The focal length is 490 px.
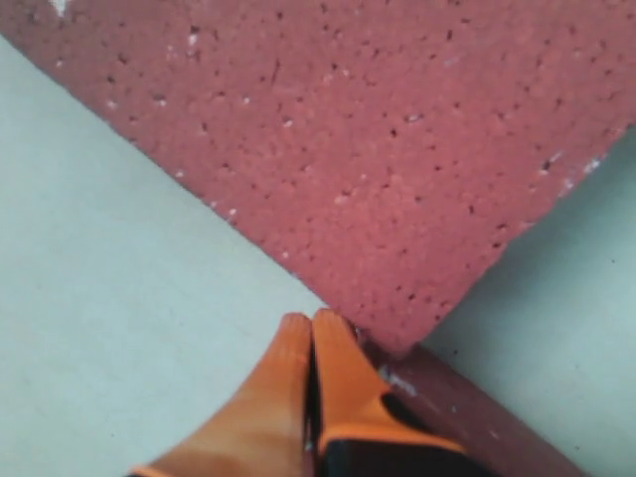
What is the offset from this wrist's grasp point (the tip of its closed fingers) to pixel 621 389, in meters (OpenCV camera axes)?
(0.090, 0.018, 0.025)

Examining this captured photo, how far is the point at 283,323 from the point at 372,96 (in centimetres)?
5.2

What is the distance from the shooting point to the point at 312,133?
0.345 ft

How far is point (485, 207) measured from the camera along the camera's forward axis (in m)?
0.103

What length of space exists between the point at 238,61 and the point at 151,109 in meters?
0.022

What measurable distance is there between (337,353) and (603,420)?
0.340 ft

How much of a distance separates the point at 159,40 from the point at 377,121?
49 mm

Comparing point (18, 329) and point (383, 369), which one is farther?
point (18, 329)

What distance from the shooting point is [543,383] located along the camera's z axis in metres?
0.148

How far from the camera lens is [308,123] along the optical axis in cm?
10.5

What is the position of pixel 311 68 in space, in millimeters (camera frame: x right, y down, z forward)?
(-1, -31, 103)

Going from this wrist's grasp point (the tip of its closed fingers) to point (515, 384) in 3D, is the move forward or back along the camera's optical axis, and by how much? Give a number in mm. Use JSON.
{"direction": "forward", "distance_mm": 29}

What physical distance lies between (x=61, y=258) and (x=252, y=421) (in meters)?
0.122

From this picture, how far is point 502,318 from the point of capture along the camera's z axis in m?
0.149

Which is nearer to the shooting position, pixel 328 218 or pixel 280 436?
pixel 280 436

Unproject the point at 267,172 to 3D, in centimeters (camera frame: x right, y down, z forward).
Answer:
(-1.1, -1.0, 10.8)

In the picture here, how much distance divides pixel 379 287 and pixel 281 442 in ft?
0.162

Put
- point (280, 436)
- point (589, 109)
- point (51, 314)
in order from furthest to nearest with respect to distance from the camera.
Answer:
point (51, 314) → point (589, 109) → point (280, 436)

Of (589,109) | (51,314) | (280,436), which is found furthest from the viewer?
(51,314)

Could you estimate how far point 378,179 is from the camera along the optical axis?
0.344 ft

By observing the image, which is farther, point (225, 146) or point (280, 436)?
point (225, 146)

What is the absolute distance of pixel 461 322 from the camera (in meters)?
0.151

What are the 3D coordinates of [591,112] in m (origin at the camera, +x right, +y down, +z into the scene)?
(0.054, -0.021, 0.097)

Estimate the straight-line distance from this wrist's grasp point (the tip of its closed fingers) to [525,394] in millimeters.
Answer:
73

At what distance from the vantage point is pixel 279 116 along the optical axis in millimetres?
105

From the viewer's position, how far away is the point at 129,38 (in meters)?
0.106

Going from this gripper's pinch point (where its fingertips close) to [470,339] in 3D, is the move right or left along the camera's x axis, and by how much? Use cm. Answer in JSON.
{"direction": "right", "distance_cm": 4.8}
